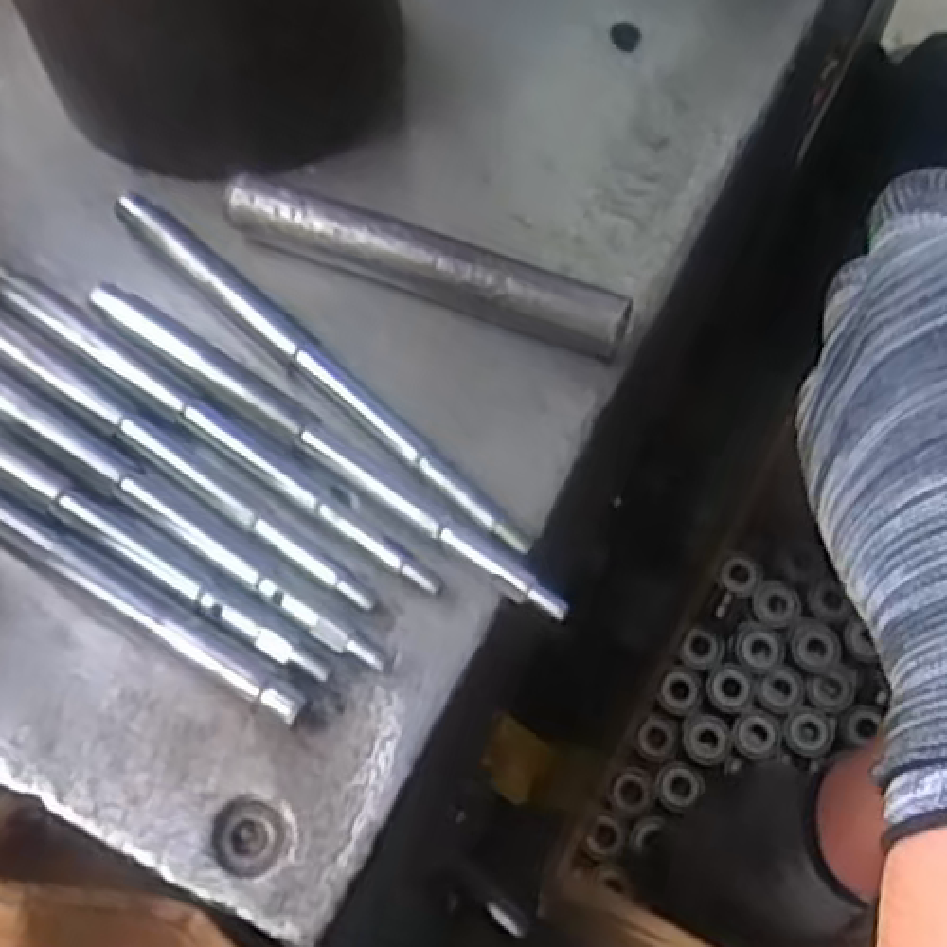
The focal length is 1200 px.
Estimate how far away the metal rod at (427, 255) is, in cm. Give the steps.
Edges: (223, 194), (626, 333)
True span ≈ 14.7 cm
Span in the image = √((626 − 223)² + (333 − 194)²) = 426 px
Distance = focal length × true span / span in the image = 1200 × 14.7 / 426 = 41.4 cm
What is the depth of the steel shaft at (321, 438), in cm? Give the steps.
Edges: (94, 289), (566, 608)
True span ≈ 18.1 cm
Span in the image = √((566 − 94)² + (608 − 289)²) = 570 px
Distance = focal length × true span / span in the image = 1200 × 18.1 / 570 = 38.1 cm
